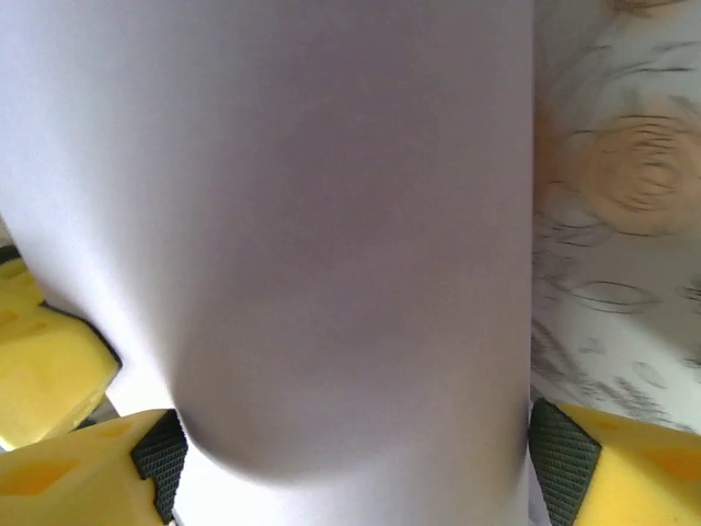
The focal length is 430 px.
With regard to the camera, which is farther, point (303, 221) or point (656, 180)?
point (656, 180)

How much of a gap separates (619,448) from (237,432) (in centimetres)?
6.9

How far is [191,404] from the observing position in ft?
0.289

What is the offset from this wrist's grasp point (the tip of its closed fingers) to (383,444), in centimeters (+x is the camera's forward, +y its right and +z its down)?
(-1.0, 0.5, 0.0)

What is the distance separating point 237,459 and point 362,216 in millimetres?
61

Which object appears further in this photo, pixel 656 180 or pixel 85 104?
pixel 656 180

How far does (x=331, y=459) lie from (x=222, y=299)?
0.039 metres

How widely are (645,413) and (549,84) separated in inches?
3.37

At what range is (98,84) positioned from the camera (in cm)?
6.2

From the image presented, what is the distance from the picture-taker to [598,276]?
0.107 metres

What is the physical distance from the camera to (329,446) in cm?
8.3

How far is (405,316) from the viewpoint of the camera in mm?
74

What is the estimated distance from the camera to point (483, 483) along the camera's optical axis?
94mm

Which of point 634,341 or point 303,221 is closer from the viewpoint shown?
point 303,221

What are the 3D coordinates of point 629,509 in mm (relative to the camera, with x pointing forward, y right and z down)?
(63, 41, 37)

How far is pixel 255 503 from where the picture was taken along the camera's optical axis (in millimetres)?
96

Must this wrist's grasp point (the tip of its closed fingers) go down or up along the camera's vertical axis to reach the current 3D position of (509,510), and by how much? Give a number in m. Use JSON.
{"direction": "down", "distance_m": 0.024}

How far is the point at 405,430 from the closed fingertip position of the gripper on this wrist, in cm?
1.4

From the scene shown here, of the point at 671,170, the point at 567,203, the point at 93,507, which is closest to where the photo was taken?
the point at 93,507

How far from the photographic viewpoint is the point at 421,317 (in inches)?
2.92

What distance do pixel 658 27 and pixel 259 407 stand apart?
10.4cm

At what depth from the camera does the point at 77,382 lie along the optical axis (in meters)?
0.105

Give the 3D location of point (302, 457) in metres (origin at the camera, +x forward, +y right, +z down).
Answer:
(0.085, -0.010, 0.039)

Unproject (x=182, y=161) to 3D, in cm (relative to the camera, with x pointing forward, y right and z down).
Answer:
(6.4, -2.6, -1.5)

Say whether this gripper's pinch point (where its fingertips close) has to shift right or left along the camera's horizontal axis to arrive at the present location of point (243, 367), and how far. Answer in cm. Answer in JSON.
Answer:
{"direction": "left", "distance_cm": 2.1}

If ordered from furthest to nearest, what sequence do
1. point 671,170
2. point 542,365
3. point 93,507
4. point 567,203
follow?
point 542,365 → point 567,203 → point 671,170 → point 93,507
